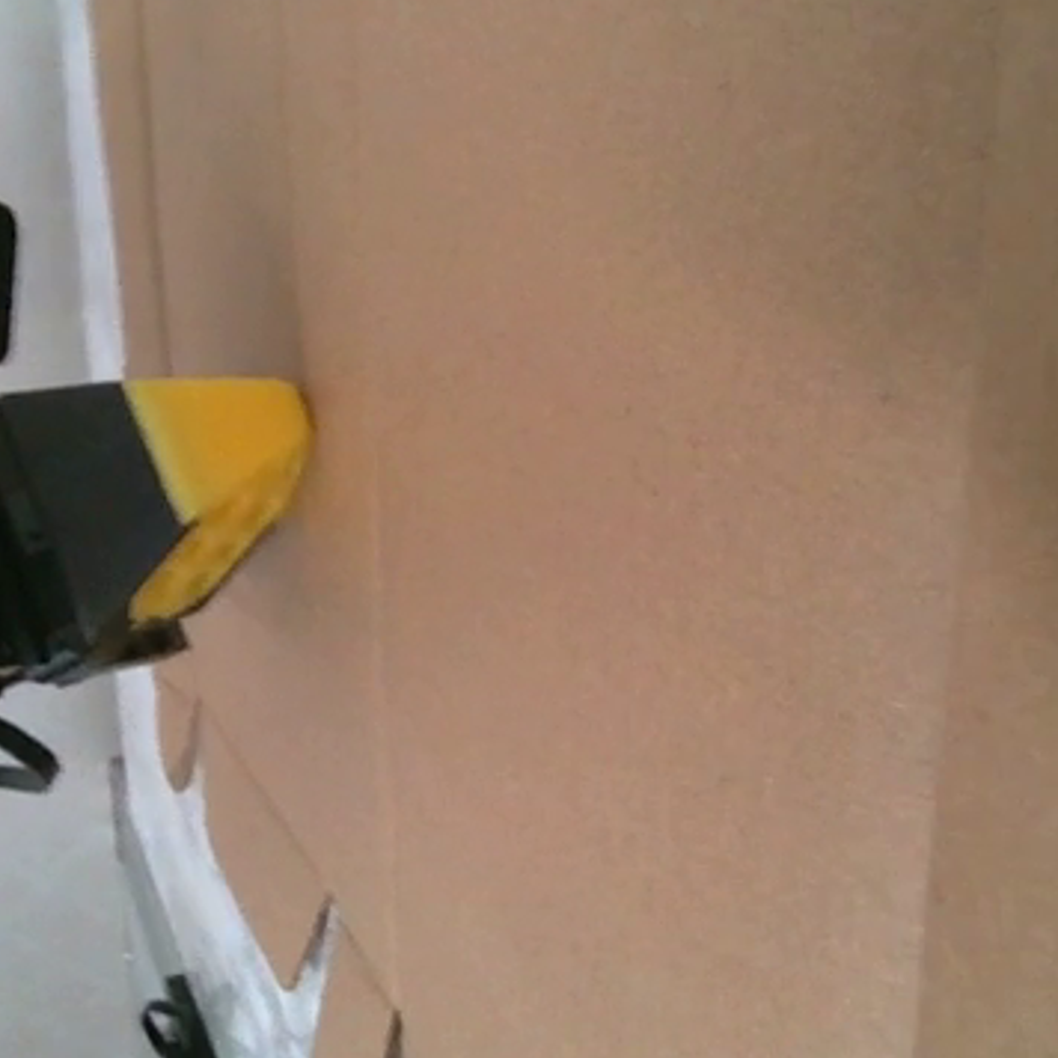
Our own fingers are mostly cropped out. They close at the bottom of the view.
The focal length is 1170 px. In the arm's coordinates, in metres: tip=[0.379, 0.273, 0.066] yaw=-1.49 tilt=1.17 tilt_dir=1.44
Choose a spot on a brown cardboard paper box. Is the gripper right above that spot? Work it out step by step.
Brown cardboard paper box: pixel (789, 673)
Going straight down, the gripper lands at: (930, 878)
Error right in the picture ≈ -0.022 m
Error up in the picture ≈ 0.015 m
Picture right, in the arm's axes = (cos(yaw), sin(yaw)) = (cos(-1.49), sin(-1.49)) = (0.081, -0.997)
Picture up, in the arm's axes = (-sin(yaw), cos(yaw)) = (0.997, 0.081)
Move = error right × picture right + error up × picture up = -0.022 × (0.081, -0.997) + 0.015 × (0.997, 0.081) = (0.013, 0.023) m
Goal = tip + move = (0.379, 0.273) + (0.013, 0.023) = (0.392, 0.296) m
Length of the move = √(0.013² + 0.023²) = 0.026 m
Lined up (within 0.02 m)? 0.026 ≥ 0.02, so no
